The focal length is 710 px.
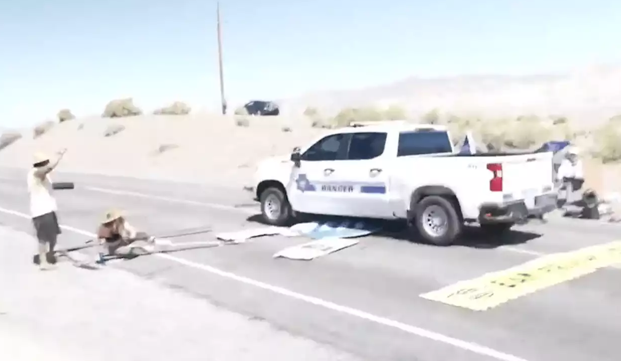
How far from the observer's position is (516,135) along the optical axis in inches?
1412

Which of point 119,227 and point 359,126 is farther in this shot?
point 359,126

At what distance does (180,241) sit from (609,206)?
9.54 m

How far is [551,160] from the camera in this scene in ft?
36.8

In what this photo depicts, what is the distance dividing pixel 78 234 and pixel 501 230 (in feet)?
25.5

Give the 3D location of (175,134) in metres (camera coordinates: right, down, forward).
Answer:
(-8.27, -2.81, 43.08)

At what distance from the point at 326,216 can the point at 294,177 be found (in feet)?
3.87

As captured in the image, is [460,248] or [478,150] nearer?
[460,248]

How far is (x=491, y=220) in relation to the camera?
34.1 feet

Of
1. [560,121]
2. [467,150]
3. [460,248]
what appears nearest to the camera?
[460,248]

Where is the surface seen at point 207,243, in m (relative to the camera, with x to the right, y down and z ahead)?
(-1.72, 1.06, 11.81)

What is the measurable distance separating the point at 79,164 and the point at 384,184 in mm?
33537

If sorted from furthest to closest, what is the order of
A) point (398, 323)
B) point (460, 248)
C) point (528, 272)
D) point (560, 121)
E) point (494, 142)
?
point (560, 121), point (494, 142), point (460, 248), point (528, 272), point (398, 323)

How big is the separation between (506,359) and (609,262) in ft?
14.4

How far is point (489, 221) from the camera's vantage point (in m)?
10.4

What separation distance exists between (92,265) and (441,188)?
17.5 feet

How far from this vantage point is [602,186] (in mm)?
18199

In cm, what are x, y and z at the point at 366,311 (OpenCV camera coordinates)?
(59, 141, 756)

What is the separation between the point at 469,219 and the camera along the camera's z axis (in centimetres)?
1072

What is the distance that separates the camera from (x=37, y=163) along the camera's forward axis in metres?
9.71

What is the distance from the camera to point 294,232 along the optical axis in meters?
12.5

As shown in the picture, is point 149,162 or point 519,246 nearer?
point 519,246

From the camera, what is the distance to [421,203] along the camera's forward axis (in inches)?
438
